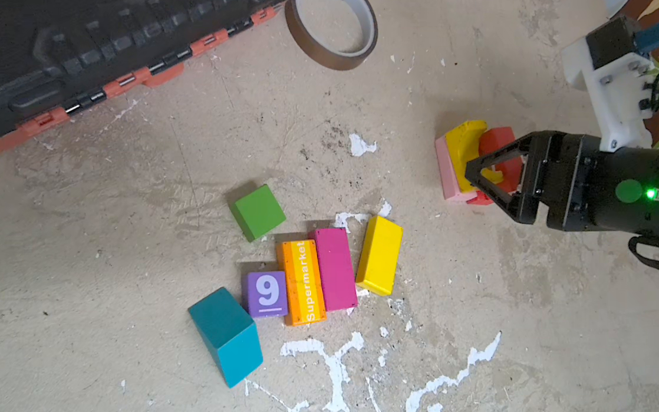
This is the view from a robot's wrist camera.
Tell me how far it is between the point at (234, 286) and the orange cylinder seen at (301, 291). In millimeters, please. Digits only.
Answer: 49
Tell me how far it is between the point at (582, 59) and the point at (433, 114). In millimeters, please. Digits only.
Answer: 139
Tell me how far it is between the point at (210, 84) and the point at (635, 310). In millimeters, please. Digits only.
Answer: 554
Tell me how far it is between the point at (385, 381) and the point at (195, 106). In millimeters, please. Digits only.
Answer: 253
distance from camera to the point at (433, 114) in millimeters? Digits only.
Answer: 432
If I'm looking through this camera, how far away is the point at (210, 84) in millimeters? Digits only.
Answer: 317
